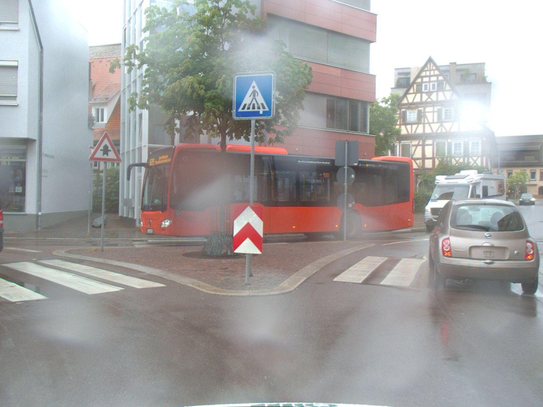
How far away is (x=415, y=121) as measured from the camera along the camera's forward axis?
50.6 m

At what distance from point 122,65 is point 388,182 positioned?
40.8 feet

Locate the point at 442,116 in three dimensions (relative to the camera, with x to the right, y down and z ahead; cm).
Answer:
(1532, -741, 4929)

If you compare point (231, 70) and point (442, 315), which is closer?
point (442, 315)

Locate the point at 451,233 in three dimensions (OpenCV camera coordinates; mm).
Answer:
(2961, 469, 9043)

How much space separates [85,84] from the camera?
28.0 metres

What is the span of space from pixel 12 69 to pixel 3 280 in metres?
13.6

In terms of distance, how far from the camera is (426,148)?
50.2 metres

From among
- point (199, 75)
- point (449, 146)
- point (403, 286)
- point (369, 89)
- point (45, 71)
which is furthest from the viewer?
point (449, 146)

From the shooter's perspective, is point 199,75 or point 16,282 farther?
point 199,75

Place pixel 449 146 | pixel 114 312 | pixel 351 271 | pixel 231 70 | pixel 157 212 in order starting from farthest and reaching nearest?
pixel 449 146 → pixel 157 212 → pixel 231 70 → pixel 351 271 → pixel 114 312

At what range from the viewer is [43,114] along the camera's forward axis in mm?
21856

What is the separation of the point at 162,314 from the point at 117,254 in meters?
6.94

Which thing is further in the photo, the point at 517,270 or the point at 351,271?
the point at 351,271

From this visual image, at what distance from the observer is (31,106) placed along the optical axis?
2070 centimetres

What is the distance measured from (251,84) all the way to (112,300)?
4.41 m

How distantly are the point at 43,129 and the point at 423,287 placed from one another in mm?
17995

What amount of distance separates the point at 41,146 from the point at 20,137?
48.4 inches

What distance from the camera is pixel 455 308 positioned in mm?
7955

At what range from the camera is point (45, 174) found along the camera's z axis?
73.6 ft

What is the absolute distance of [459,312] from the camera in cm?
748

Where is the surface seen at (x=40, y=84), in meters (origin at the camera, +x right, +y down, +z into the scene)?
(-9.21, -4.53, 21.77)

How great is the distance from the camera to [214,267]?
36.4ft
